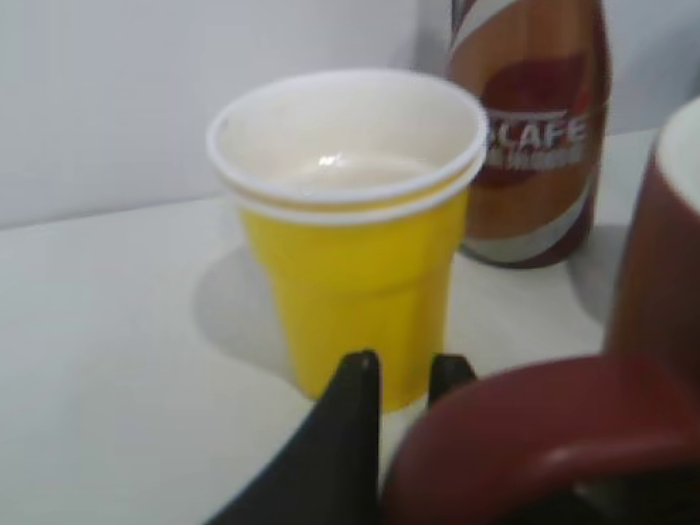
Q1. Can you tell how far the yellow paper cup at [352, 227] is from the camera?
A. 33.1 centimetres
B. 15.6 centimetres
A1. B

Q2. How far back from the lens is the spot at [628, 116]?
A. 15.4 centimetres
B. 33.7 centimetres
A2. B

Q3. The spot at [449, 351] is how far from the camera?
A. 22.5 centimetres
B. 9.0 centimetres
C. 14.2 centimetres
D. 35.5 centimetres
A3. A

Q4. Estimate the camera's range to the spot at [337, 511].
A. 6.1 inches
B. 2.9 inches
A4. B

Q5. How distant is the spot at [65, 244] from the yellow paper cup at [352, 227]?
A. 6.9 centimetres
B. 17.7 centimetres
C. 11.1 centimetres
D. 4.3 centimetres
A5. B

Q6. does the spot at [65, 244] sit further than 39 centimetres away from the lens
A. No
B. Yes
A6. A

